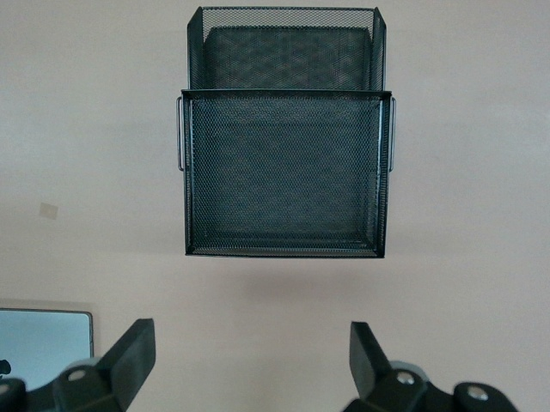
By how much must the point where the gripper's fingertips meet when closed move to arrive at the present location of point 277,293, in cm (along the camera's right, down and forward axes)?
(1.1, 8.9, 40.7)

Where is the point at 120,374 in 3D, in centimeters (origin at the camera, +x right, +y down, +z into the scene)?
(-5.6, 6.0, 11.7)

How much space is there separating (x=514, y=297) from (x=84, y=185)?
2.479 ft

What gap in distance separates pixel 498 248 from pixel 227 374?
51.7 centimetres

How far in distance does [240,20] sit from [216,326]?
511 millimetres

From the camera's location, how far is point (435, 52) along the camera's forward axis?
524 mm

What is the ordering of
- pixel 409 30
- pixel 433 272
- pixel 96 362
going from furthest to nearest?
pixel 433 272, pixel 409 30, pixel 96 362

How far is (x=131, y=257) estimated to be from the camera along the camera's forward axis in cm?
57.0

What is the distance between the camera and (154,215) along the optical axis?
22.09 inches

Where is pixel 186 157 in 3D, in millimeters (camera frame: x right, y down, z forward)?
(-114, -63, 419)

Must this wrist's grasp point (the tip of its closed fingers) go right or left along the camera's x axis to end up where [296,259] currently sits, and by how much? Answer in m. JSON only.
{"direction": "right", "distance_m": 0.044}

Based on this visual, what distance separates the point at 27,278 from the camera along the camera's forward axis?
577 millimetres

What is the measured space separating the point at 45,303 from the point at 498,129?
0.826 metres

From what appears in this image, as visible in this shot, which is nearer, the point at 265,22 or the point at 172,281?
the point at 265,22

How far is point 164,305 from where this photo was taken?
0.577 m

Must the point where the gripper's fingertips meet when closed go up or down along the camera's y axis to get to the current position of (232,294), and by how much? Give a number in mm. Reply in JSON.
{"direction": "down", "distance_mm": 91}

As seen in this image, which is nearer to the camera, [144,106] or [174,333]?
[144,106]

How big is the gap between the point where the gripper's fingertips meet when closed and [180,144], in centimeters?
31.7

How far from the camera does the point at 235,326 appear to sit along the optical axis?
57.8cm

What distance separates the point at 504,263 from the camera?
0.558 metres

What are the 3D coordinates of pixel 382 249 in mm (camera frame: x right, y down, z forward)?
(129, 51, 406)

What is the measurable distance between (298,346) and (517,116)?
1.731ft

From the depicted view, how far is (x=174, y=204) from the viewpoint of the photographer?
55.9 centimetres

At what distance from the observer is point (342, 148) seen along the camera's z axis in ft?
1.767

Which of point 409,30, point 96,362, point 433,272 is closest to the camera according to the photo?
point 96,362

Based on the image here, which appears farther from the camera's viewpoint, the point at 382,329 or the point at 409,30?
the point at 382,329

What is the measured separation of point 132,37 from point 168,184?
242 mm
